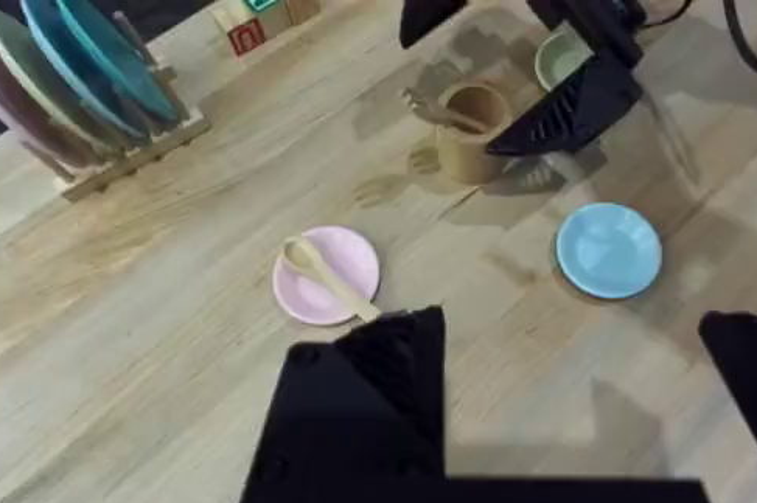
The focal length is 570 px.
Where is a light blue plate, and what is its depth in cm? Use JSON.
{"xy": [608, 238], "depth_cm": 44.0}
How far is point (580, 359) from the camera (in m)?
0.410
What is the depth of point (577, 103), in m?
0.365
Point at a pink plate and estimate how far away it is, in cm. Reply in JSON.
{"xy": [306, 301], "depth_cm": 42.0}
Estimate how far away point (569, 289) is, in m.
0.430
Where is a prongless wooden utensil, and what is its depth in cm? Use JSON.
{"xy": [300, 253], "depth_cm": 42.4}
